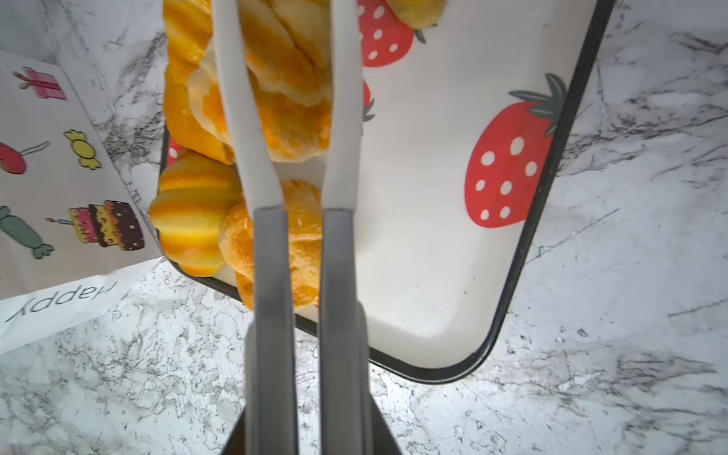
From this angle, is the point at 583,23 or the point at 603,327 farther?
the point at 603,327

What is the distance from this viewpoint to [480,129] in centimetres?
20.5

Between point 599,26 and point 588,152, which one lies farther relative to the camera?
point 588,152

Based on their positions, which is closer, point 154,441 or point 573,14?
point 573,14

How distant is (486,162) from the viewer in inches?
8.15

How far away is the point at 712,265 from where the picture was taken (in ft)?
0.633

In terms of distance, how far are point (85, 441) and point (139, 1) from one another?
0.448 metres

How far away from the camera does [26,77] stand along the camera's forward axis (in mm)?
252

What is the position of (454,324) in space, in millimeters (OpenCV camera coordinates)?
(54, 57, 222)

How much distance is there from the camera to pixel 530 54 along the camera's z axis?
19.4 centimetres

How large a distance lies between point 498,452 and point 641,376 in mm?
90

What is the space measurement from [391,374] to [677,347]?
0.153 metres

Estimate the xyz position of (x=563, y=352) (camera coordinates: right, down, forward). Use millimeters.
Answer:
(113, 67, 214)

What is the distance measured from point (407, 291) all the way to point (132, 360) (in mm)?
291

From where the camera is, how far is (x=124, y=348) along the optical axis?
31.5 cm

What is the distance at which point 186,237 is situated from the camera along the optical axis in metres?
0.216

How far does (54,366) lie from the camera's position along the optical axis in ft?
1.158

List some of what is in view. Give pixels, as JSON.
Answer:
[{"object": "pale flaky roll", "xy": [283, 67]}]
